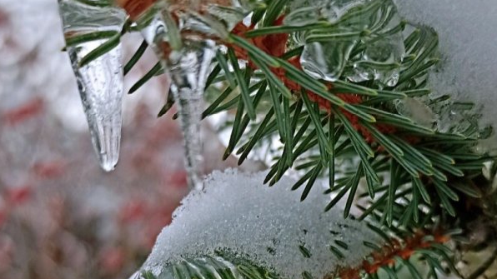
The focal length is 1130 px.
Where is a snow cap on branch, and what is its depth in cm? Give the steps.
Position in the image: (260, 228)
Edge pixels: (173, 220), (377, 239)
Size in pixels = √((377 − 173)² + (239 − 220)²) = 205 px
Real size ≈ 4.2 cm
Distance = focal length × real size ÷ size in pixels = 1130 × 4.2 ÷ 205 = 23.2 cm
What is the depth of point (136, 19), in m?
0.185
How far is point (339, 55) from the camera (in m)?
0.201
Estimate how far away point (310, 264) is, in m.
0.227
